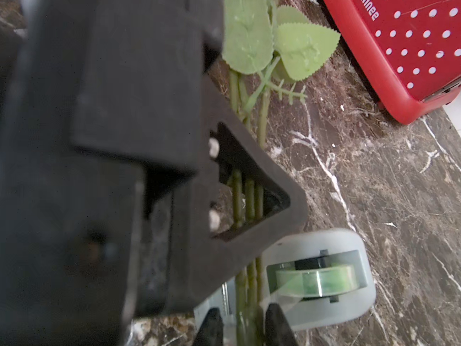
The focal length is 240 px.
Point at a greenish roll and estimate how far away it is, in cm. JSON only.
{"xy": [330, 281], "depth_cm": 13.6}
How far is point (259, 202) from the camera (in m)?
0.107
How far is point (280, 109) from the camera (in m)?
0.245
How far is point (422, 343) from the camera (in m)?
0.230
